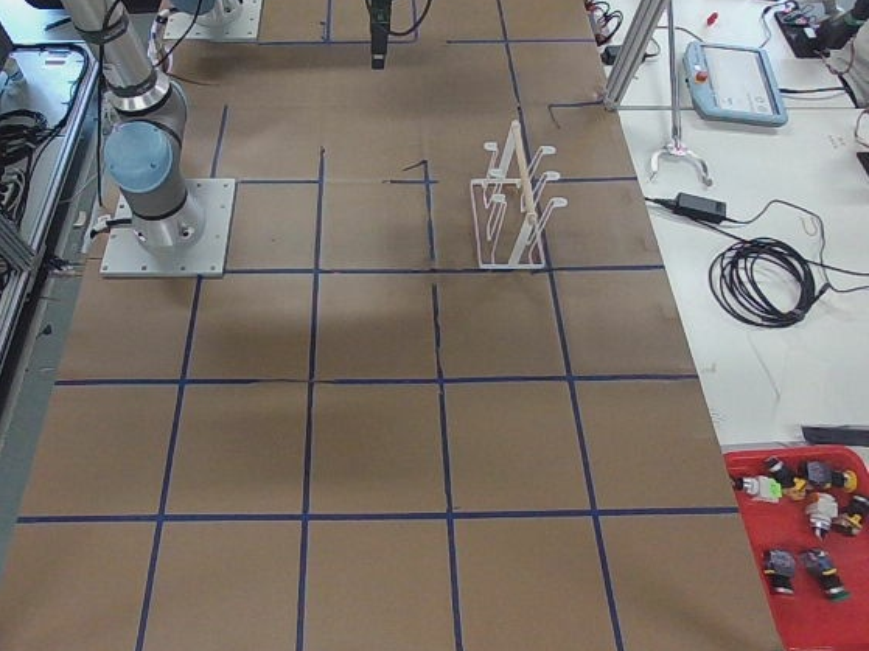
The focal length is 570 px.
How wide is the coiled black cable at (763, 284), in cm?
19.7
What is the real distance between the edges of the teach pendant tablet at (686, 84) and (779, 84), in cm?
23.9
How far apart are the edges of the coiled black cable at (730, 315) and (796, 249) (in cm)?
23.4
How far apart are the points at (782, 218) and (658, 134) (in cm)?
34.8
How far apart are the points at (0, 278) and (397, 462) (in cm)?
164.1
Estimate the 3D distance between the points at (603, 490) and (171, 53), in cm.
140.6
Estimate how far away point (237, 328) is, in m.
1.12
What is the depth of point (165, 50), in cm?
148.3
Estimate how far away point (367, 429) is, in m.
1.02
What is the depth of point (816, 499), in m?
0.99
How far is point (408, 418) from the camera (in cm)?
102.3
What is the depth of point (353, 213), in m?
1.26
